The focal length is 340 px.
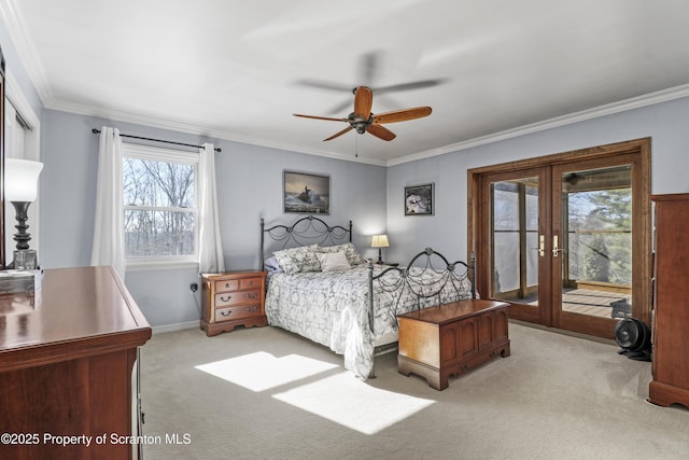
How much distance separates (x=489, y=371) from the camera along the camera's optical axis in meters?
3.10

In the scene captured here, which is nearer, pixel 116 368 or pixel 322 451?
pixel 116 368

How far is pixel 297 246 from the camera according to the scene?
5.45 metres

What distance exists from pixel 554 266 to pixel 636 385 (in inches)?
72.1

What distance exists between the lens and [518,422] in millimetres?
2268

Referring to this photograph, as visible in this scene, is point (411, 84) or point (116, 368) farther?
point (411, 84)

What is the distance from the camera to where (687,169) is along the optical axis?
3326 millimetres

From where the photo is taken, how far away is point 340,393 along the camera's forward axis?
2682mm

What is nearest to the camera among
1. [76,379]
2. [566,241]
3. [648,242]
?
[76,379]

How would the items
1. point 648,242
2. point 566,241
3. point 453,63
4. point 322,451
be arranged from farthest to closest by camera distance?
1. point 566,241
2. point 648,242
3. point 453,63
4. point 322,451

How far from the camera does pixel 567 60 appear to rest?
279 centimetres

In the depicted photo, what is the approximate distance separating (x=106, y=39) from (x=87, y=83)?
0.99 meters

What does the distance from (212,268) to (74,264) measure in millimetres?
1439

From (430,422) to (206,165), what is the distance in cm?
386

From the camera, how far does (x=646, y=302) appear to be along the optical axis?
3.63 meters

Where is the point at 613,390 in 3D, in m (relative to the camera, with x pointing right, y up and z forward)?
(2.13, -1.27, 2.73)

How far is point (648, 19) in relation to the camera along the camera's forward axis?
225cm

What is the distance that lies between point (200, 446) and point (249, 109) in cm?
324

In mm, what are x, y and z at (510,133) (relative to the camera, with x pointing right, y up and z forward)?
(2269, 1321, 4691)

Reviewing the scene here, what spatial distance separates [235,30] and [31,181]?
1.58 meters

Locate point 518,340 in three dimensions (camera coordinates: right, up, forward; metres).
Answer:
(2.01, -1.28, 3.97)

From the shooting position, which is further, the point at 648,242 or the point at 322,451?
the point at 648,242

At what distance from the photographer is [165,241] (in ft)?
14.6
